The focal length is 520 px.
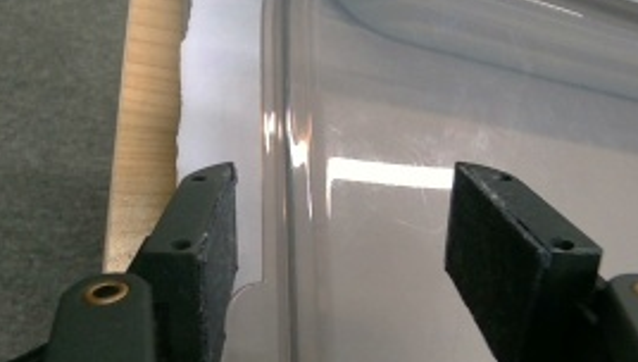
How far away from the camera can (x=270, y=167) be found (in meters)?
0.137

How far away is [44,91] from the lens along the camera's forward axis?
87.6 cm

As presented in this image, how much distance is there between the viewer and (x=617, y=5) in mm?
188

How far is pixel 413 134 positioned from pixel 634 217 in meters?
0.104

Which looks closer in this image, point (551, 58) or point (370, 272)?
point (370, 272)

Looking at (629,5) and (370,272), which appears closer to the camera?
(370,272)

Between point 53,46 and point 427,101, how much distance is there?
941 millimetres

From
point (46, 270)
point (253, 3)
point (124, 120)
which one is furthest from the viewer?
point (46, 270)

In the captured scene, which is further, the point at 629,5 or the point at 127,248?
the point at 629,5

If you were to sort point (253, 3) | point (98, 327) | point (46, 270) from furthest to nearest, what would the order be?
point (46, 270), point (253, 3), point (98, 327)

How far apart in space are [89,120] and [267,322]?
2.847ft

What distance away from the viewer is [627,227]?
0.680 ft

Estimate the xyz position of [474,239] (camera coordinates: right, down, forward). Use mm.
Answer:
(28, 10, 93)

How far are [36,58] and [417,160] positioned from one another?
0.934m

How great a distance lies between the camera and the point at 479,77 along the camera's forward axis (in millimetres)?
200

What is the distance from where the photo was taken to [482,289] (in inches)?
3.57

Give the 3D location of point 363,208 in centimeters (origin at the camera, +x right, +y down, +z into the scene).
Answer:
(1.3, 0.8, 15.9)

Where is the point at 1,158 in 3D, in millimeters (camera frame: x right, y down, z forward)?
(-499, -36, 785)

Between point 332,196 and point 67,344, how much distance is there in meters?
0.102

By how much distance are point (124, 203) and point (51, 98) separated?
2.799 ft

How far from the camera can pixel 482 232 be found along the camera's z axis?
9.1 cm

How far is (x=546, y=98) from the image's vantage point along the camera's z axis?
0.213 meters

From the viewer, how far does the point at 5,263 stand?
0.708 m
